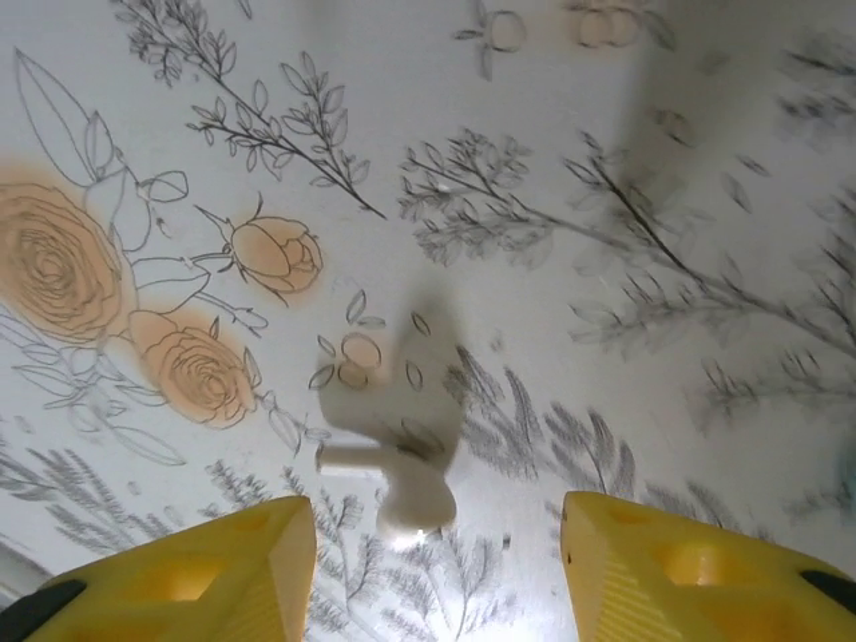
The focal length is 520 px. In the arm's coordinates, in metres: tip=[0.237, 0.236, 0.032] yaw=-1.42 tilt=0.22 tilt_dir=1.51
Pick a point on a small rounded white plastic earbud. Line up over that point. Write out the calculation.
Small rounded white plastic earbud: pixel (417, 495)
Spot straight below the gripper: (458, 446)
Offset right in the picture ≈ -0.007 m
Offset up in the picture ≈ -0.008 m
Picture right, in the arm's axes = (cos(yaw), sin(yaw)) = (cos(-1.42), sin(-1.42)) = (0.150, -0.989)
Picture up, in the arm's axes = (-sin(yaw), cos(yaw)) = (0.989, 0.150)
Move = offset right · picture right + offset up · picture up = -0.007 · (0.150, -0.989) + (-0.008) · (0.989, 0.150) = (-0.009, 0.006) m
Target = tip + move = (0.237, 0.236) + (-0.009, 0.006) = (0.228, 0.242) m
Distance to move = √((-0.009)² + 0.006²) = 0.011 m
Lined up before the move (within 0.02 m)? 0.011 < 0.02, so yes
